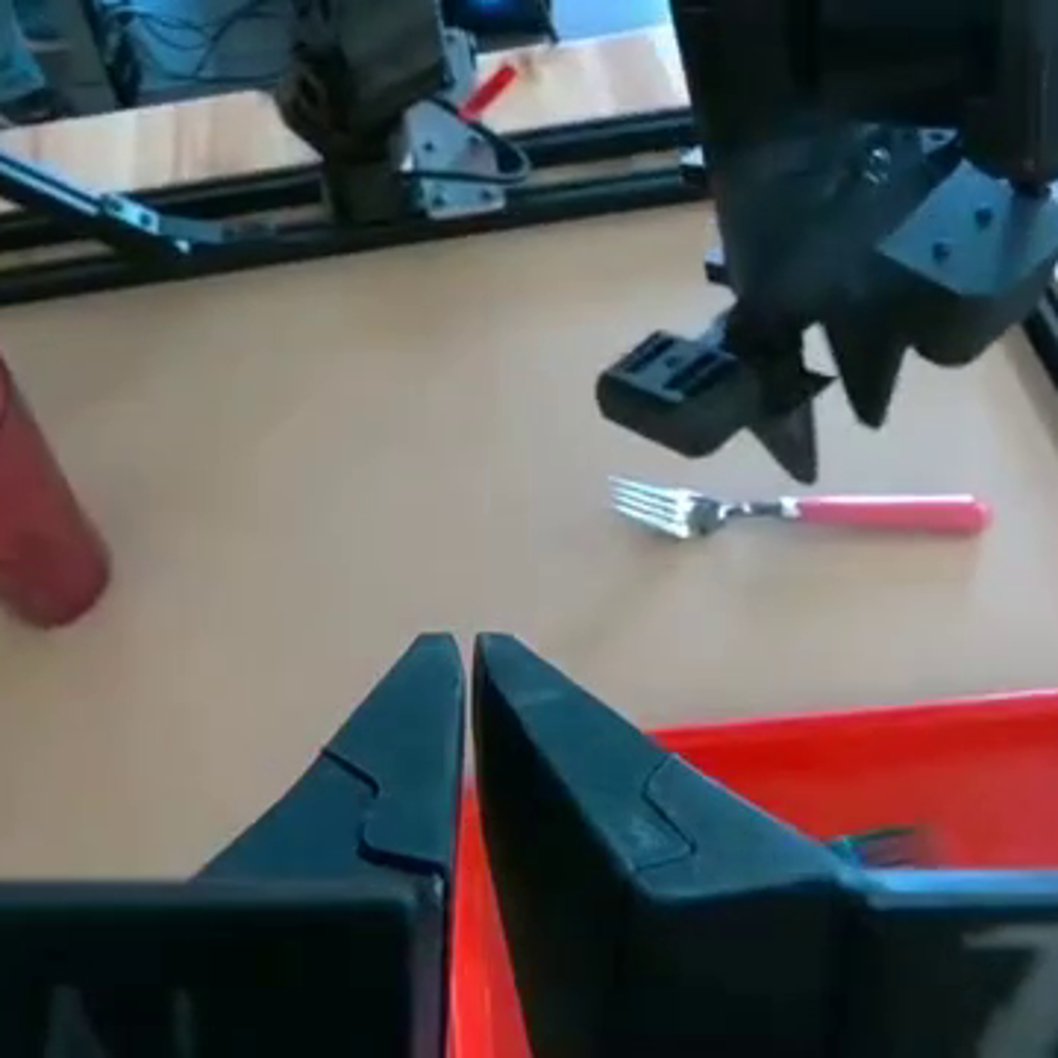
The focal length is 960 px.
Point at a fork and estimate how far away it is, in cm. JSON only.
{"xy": [680, 512], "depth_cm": 50.5}
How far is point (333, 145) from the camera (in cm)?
57.0
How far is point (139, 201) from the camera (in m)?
0.665
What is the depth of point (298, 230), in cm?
63.5
